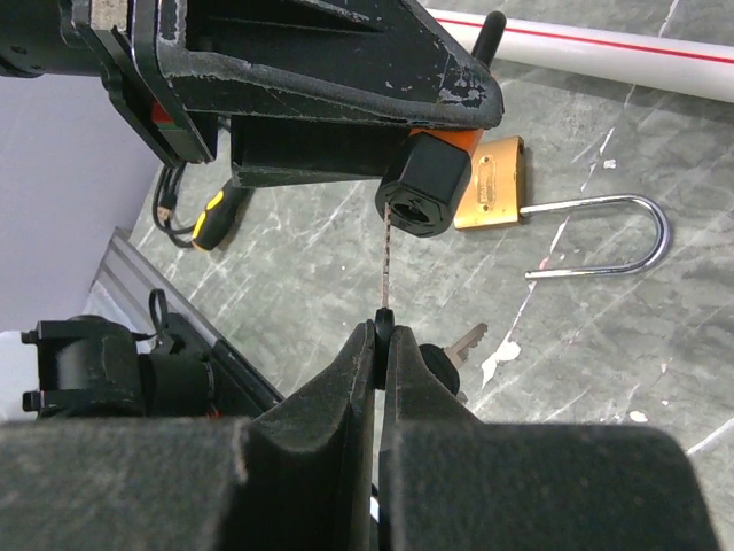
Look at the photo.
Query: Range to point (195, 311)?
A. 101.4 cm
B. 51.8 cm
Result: B
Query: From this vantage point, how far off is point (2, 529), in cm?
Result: 3.1 cm
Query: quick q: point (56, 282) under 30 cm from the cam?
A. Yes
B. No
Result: B
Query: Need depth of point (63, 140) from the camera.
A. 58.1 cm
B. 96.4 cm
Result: A
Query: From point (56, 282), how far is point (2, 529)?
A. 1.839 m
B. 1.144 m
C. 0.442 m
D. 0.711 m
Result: D
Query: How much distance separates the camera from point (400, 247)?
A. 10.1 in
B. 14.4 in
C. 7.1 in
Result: B
